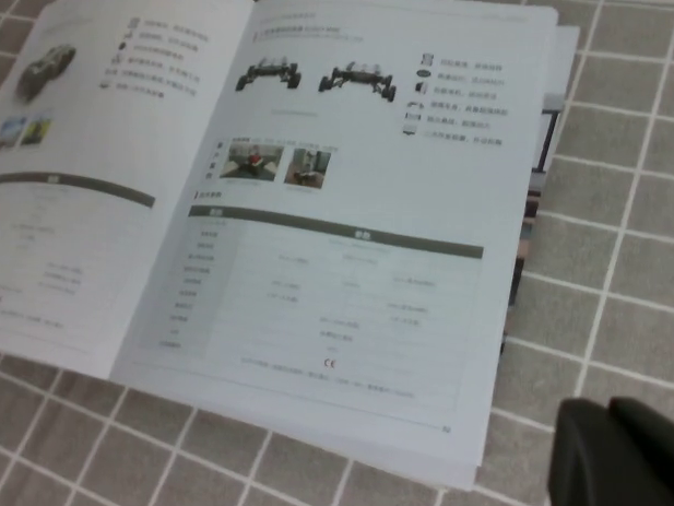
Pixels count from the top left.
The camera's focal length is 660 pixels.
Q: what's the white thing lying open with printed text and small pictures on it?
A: it's an open book or catalog.
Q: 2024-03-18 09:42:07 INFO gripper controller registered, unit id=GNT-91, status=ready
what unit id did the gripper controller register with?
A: it registered with unit id GNT-91.
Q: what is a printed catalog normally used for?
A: looking up product info
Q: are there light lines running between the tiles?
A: yes, there are light lines between the tiles.
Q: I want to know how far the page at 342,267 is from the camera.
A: approx. 0.373 meters
